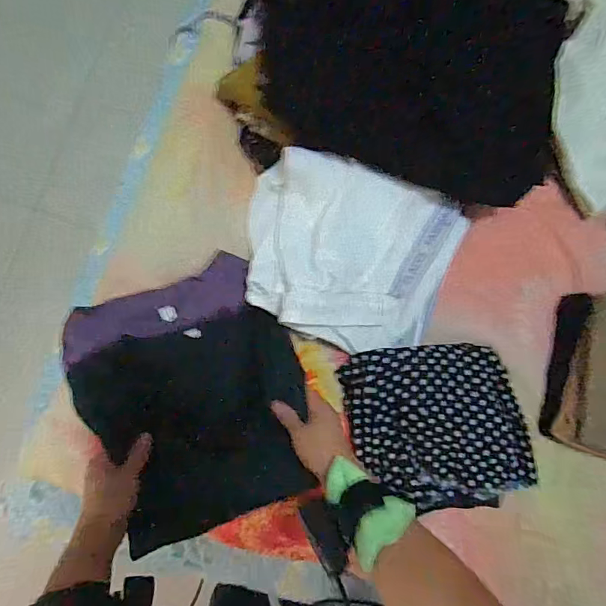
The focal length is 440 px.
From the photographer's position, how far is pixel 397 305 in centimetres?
60.8

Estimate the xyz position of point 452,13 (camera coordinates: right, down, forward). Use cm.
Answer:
(17.4, -34.0, 51.9)

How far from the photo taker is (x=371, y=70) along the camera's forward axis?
52.9cm

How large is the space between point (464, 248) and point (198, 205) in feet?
1.290

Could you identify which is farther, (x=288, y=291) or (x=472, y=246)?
(x=472, y=246)

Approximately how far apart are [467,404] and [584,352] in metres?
0.198

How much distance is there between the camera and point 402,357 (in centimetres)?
59.3

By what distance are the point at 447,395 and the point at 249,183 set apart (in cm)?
38.5

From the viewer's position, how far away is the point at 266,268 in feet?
1.840

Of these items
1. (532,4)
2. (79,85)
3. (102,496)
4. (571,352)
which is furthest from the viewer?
(79,85)

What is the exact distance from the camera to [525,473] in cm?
63.5

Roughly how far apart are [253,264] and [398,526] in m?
0.330

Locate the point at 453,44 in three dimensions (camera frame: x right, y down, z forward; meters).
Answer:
(0.179, -0.310, 0.532)

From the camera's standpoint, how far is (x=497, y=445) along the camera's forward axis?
0.611 metres

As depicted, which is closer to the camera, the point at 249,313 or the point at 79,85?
the point at 249,313

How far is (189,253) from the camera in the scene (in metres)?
0.556

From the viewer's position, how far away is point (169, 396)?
0.536 metres

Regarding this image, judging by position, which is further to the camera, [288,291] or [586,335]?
[586,335]

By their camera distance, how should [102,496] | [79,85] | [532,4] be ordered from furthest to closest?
[79,85] > [532,4] > [102,496]

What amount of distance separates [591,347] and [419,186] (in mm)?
351

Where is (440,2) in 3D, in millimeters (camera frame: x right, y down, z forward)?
(158, -349, 513)

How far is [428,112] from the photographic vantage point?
553 millimetres

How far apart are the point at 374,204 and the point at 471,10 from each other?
0.805 feet
